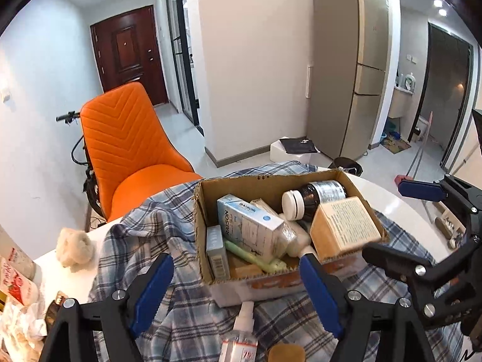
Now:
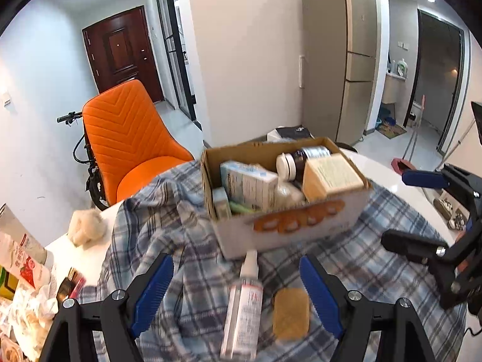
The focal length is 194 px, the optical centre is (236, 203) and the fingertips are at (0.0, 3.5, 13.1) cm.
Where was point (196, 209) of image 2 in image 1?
[189, 246]
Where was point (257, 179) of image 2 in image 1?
[259, 224]
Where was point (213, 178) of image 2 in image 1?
[209, 214]
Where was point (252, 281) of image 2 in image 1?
[246, 339]
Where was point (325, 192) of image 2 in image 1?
[338, 249]
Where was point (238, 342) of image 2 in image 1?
out of view
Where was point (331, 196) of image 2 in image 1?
[343, 254]
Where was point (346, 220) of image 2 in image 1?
[354, 270]
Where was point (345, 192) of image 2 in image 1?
[360, 248]
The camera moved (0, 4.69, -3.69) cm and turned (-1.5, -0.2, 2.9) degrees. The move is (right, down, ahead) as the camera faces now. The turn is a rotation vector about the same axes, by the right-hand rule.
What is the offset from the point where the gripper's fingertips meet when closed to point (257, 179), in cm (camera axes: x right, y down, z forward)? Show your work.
Same point in image 1: (259, 224)
Lens distortion: small
Without the rotation = (259, 224) rotated by (1.5, 0.2, -2.9) degrees = (261, 218)
Parallax in y = 218 - 179 = 39 px
Pixels from centre = 218 - 203 = 15 px
Depth = (focal length × move down - pixels from centre × move ahead) / parallax = (194 × 4.69 - 15 × (-3.69)) / 39 = (909.86 - (-55.35)) / 39 = 965.21 / 39 = 24.7 cm
Right of the camera = (x - centre x) × depth / focal length = (257 - 236) × 24.7 / 194 = 2.7 cm
Down from the camera = (y - centre y) × depth / focal length = (179 - 203) × 24.7 / 194 = -3.1 cm
From the fingertips = (right, down, depth) - fingertips = (2.7, -3.1, 24.7) - (0.0, 3.5, 13.1) = (2.7, -6.6, 11.6) cm
Between the fingers? no
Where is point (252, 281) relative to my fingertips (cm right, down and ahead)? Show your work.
Same point in image 1: (246, 339)
Lens distortion: too large to triangulate
Depth ≈ 20.9 cm
Right of the camera ≈ 1.8 cm
Down from the camera ≈ 9.0 cm
From the fingertips = (right, down, depth) - fingertips = (1.8, 9.0, 20.9) - (0.0, 3.5, 13.1) = (1.8, 5.5, 7.8) cm
Between the fingers? no
